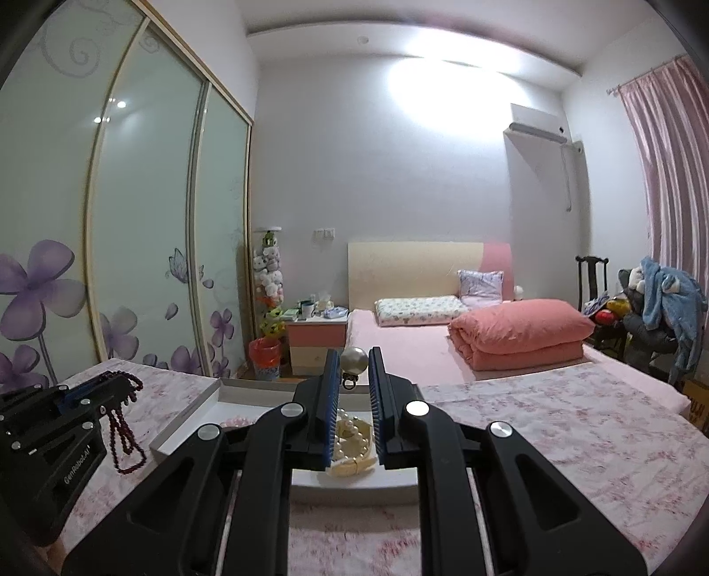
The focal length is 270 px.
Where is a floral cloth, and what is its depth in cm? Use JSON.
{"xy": [439, 309], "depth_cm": 186.1}
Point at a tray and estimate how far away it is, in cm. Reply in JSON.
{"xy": [230, 402], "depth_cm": 38.1}
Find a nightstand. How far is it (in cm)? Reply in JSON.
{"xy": [311, 336], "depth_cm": 199.7}
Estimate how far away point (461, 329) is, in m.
1.351
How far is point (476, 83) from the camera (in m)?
2.041
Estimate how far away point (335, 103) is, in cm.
211.8
